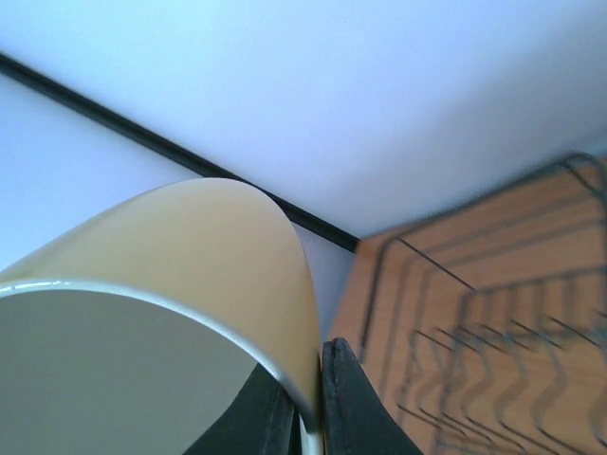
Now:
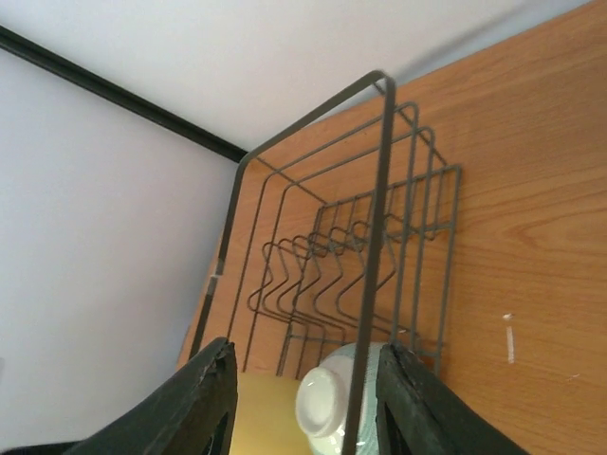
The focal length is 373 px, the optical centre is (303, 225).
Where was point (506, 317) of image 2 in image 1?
out of view
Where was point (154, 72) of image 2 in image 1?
[285, 161]
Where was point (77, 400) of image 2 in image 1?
out of view
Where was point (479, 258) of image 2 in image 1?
out of view
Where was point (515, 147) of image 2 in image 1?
out of view
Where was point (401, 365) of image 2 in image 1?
on the gripper
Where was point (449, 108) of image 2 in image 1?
out of view
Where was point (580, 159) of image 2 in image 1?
out of view
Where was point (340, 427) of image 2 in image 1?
out of view
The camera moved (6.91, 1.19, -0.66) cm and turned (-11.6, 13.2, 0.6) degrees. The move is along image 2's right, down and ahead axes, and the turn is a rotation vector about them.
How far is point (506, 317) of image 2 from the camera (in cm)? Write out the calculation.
Same point in image 1: out of view, so can't triangulate
Depth ≈ 25.8 cm
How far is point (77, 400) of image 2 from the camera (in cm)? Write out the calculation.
Same point in image 1: out of view, so can't triangulate
Depth ≈ 70.2 cm
